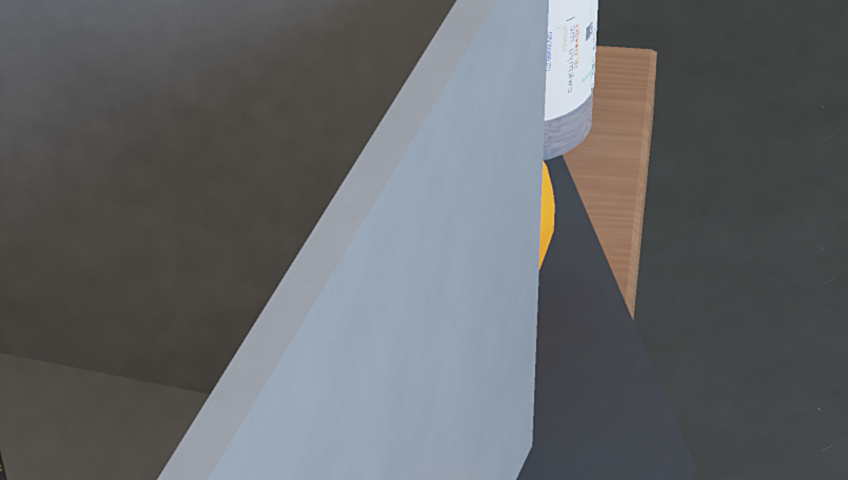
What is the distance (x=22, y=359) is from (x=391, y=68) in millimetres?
162

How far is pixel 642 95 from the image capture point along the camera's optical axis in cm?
109.2

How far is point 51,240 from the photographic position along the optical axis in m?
0.93

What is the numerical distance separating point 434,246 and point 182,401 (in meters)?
0.18

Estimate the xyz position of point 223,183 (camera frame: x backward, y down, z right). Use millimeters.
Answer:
(-902, -15, -55)

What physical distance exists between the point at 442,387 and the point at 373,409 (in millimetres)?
64

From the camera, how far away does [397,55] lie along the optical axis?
863 mm

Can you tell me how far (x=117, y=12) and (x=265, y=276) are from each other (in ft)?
0.28

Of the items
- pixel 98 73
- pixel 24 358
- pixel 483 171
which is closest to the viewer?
pixel 483 171

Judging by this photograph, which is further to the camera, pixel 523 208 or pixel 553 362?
pixel 553 362

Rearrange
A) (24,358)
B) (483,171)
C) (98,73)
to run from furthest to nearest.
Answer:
1. (24,358)
2. (98,73)
3. (483,171)

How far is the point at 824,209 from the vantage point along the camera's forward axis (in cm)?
246.4

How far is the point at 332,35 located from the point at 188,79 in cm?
4.6

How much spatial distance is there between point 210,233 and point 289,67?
0.06 metres

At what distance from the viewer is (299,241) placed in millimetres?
905

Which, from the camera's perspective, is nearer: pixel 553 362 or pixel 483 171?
pixel 483 171

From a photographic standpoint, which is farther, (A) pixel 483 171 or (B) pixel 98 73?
(B) pixel 98 73

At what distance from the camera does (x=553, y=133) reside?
41.47 inches

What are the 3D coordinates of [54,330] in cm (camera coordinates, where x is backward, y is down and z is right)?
(-94.8, 2.6, -10.6)

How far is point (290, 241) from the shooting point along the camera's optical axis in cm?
90.6

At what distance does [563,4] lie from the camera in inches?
40.49

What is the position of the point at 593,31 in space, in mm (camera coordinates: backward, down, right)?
(-1050, -66, 54)

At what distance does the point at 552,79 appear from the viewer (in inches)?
41.00
